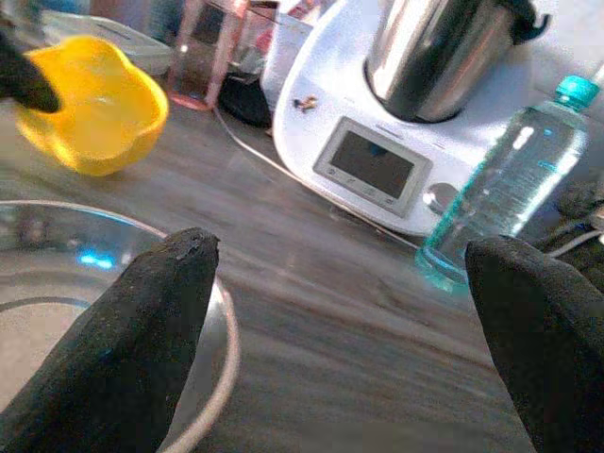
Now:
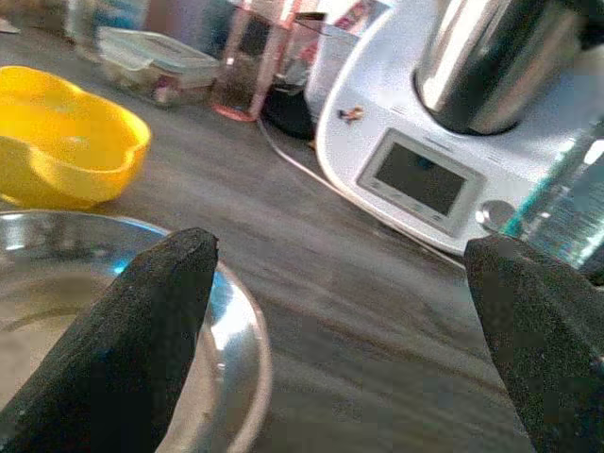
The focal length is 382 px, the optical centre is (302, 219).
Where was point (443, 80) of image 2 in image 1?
[391, 71]
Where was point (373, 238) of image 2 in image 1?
[330, 221]
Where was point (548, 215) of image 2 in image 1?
[485, 196]
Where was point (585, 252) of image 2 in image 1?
[516, 227]
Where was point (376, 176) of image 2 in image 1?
[331, 162]
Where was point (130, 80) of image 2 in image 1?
hidden
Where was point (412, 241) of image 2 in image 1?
[367, 223]
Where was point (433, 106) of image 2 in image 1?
[383, 95]
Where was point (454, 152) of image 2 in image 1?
[403, 139]
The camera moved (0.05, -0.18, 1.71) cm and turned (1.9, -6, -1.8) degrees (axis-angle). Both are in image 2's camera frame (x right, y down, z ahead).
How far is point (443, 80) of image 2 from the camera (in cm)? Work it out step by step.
Same point in image 1: (391, 71)
Lens distortion: small
With the camera's turn undone = (391, 71) rotated by (-1.9, 6, 1.8) degrees = (438, 85)
Shift in x = 438 − 443 = -5 px, too small to triangulate
Depth ≈ 44.1 cm
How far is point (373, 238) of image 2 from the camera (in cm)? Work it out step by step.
Same point in image 1: (330, 221)
Lens distortion: small
With the camera's turn undone = (330, 221) rotated by (-1.9, 6, 1.8) degrees = (370, 235)
Shift in x = 370 − 373 = -3 px, too small to triangulate
Depth ≈ 40.2 cm
